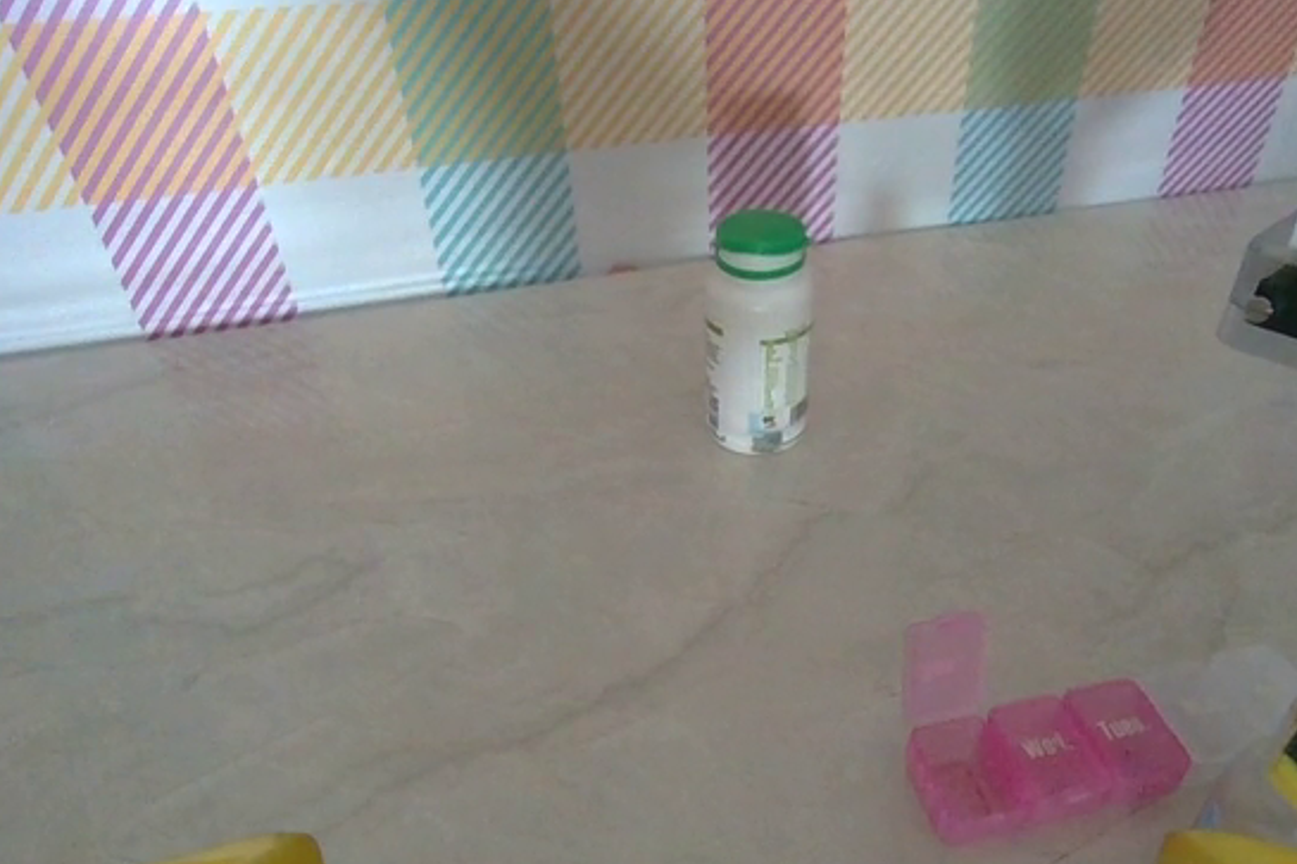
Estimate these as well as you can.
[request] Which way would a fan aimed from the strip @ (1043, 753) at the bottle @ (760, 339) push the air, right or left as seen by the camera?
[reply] left
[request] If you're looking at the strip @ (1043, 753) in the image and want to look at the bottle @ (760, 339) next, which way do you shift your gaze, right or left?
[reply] left
